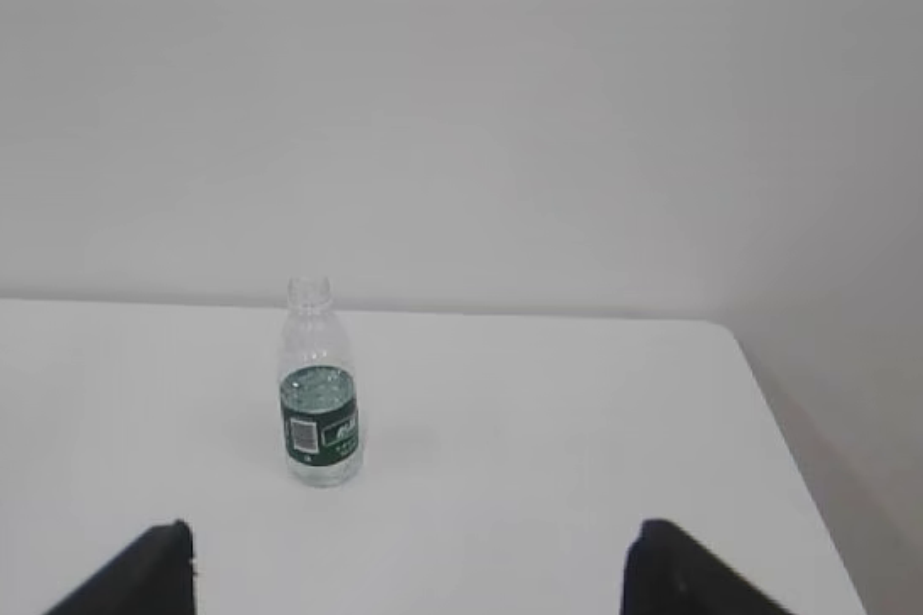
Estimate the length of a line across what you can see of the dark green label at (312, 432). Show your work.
Real span ≈ 5.6 cm
Edges: (285, 434), (358, 430)
Span in the image = √((358 − 285)² + (434 − 430)²) = 73 px
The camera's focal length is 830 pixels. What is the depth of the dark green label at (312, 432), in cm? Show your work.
Depth = focal length × real span / span in the image = 830 × 5.6 / 73 = 63.7 cm
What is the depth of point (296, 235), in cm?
85.4
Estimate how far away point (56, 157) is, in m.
0.822
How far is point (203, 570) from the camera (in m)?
0.583
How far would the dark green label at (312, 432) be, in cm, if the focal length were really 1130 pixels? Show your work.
Depth = focal length × real span / span in the image = 1130 × 5.6 / 73 = 86.7 cm
